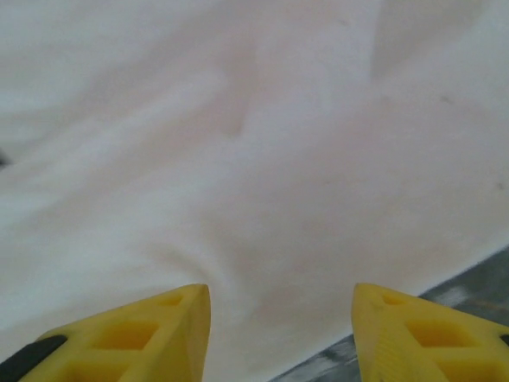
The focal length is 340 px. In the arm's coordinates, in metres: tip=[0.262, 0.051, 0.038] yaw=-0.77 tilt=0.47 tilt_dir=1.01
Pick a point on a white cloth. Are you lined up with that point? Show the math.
White cloth: pixel (275, 136)
Where the gripper would land: (289, 268)
Gap right in the image ≈ -0.006 m
Gap up in the image ≈ 0.047 m
Image right, in the arm's axes = (cos(yaw), sin(yaw)) = (cos(-0.77), sin(-0.77)) = (0.718, -0.696)
Image up, in the arm's axes = (-sin(yaw), cos(yaw)) = (0.696, 0.718)
Move = gap right * image right + gap up * image up = -0.006 * (0.718, -0.696) + 0.047 * (0.696, 0.718) = (0.028, 0.038) m
Goal = tip + move = (0.262, 0.051) + (0.028, 0.038) = (0.290, 0.089) m
Distance to move = sqrt(0.028^2 + 0.038^2) = 0.047 m
Lined up (within 0.02 m)? 0.047 >= 0.02, so no
